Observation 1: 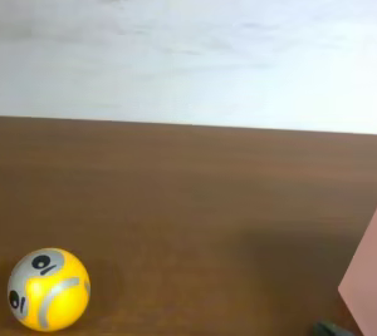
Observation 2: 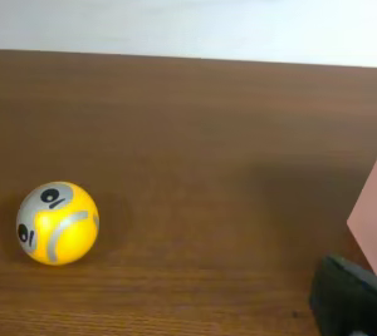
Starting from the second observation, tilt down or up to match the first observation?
up
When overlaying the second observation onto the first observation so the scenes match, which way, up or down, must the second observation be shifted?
down
